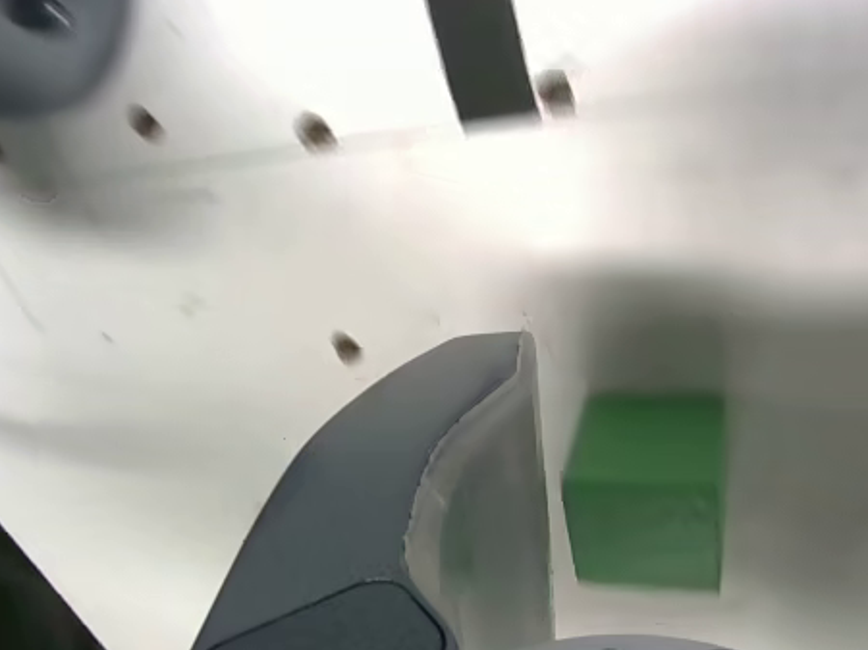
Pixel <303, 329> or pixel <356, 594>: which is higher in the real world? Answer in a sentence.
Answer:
Pixel <356, 594> is higher.
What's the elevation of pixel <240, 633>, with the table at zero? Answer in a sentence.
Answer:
It's 14.1 centimeters up.
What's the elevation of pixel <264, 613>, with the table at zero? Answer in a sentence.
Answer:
Its height is 13.8 centimeters.
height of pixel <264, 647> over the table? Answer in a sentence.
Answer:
Its height is 14.2 centimeters.
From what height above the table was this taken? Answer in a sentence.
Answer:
It's 17.6 centimeters up.
